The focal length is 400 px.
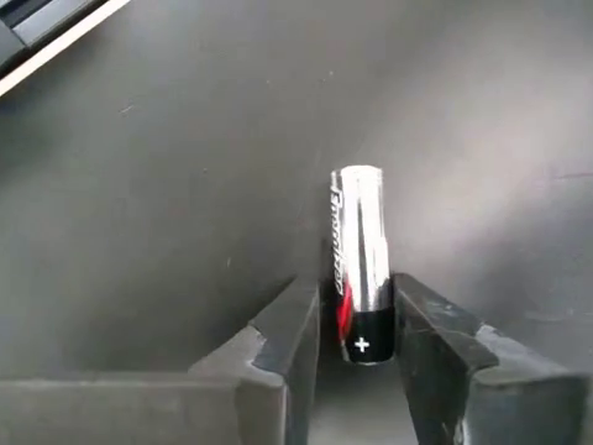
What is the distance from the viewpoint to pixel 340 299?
0.324ft

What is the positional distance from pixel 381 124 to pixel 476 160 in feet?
0.096

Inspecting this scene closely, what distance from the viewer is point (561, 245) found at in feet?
0.365

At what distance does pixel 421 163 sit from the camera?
111 millimetres

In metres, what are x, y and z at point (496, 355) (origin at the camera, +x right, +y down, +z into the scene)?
(0.032, 0.021, 0.062)

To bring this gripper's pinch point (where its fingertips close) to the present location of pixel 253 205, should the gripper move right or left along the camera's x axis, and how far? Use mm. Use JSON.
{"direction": "left", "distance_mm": 25}

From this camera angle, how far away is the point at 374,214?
9.5 centimetres

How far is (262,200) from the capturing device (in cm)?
10.7

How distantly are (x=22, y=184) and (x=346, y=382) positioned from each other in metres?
0.099

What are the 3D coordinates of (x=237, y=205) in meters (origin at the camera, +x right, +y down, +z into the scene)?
(-0.015, -0.004, 0.107)

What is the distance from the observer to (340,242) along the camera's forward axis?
98 millimetres

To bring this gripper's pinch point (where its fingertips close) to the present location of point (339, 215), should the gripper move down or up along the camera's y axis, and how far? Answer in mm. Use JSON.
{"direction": "up", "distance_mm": 21}

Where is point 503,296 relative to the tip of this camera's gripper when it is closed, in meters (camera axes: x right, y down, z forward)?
(0.044, 0.001, 0.001)

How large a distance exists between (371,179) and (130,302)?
0.069m

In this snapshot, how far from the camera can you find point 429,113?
111 millimetres

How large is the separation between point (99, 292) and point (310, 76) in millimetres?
80

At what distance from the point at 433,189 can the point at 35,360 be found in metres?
0.113

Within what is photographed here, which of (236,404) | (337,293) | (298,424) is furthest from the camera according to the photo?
(337,293)

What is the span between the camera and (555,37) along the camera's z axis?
0.115 meters

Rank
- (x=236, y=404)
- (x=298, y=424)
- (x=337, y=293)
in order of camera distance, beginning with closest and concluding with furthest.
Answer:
(x=236, y=404) < (x=298, y=424) < (x=337, y=293)

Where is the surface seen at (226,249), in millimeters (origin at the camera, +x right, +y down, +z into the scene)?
(-18, 7, 106)

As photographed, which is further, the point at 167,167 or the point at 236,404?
the point at 167,167

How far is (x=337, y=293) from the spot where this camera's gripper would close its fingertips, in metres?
0.007

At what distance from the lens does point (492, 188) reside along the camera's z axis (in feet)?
0.366

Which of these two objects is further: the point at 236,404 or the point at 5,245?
the point at 5,245

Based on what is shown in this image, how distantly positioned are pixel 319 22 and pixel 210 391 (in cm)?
10.4
